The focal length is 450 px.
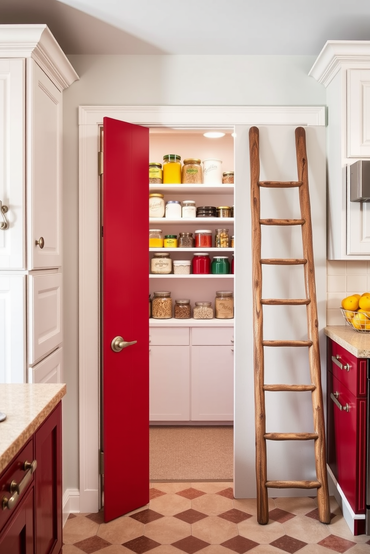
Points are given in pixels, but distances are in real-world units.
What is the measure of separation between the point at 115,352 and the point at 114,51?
1691 millimetres

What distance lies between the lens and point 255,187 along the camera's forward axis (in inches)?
98.7

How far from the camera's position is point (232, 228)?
13.5 feet

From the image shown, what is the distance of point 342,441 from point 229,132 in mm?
1947

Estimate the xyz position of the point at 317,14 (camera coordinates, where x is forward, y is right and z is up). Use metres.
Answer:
(2.21, 0.65, 1.28)

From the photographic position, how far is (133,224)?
251 cm

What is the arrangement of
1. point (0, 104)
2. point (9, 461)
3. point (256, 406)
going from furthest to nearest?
point (256, 406), point (0, 104), point (9, 461)

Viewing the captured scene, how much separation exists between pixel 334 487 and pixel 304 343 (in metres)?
0.95

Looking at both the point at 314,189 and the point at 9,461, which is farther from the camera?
the point at 314,189

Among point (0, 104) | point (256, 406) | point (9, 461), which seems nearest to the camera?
point (9, 461)

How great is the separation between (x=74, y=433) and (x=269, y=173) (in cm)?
189

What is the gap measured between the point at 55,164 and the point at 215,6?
1.10m

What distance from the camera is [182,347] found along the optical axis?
3.76 meters

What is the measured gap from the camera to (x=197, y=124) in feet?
8.65

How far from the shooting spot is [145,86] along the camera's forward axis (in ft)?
8.63

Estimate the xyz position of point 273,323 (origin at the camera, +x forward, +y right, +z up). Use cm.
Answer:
(264, 51, -27)

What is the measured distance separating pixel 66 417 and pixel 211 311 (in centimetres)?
163

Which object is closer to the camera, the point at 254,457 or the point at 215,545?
the point at 215,545

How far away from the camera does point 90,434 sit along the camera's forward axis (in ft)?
8.55

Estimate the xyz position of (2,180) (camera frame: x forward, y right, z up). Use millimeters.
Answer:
(2004, -804, 426)

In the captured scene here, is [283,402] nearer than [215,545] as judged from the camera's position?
No

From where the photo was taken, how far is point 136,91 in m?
2.63

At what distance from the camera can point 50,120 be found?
2.32 metres
